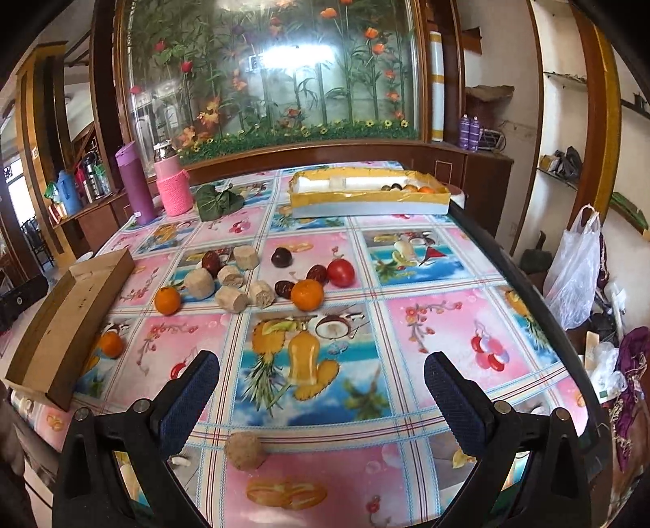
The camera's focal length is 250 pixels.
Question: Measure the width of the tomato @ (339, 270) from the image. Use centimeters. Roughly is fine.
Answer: 3 centimeters

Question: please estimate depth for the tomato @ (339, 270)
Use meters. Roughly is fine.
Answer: 0.27 meters

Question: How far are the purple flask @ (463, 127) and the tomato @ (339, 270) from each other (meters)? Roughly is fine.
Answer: 1.45 meters

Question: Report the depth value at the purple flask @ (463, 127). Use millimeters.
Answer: 1084 millimeters

